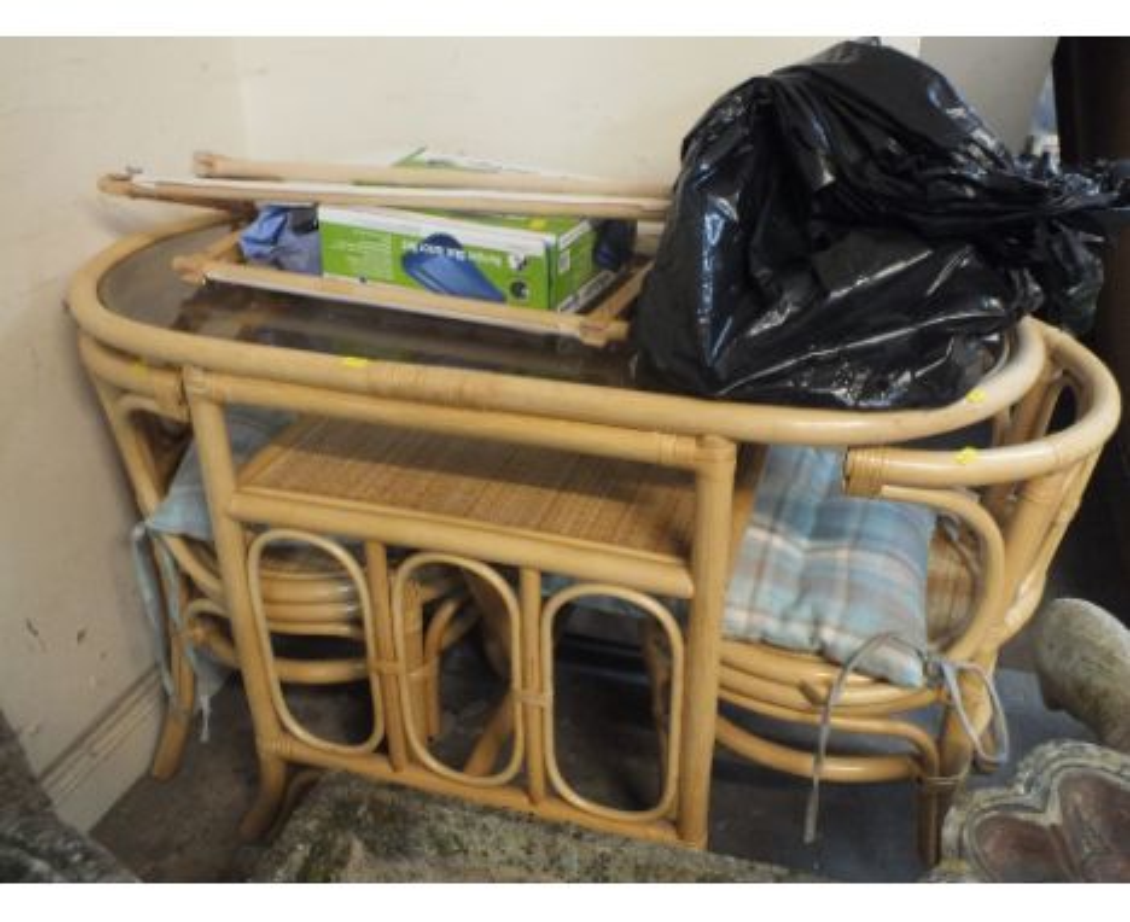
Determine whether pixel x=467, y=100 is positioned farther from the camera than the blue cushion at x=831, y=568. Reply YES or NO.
YES

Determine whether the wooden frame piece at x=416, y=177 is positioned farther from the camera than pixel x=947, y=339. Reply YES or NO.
YES

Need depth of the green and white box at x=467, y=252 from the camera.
Approximately 5.6 feet

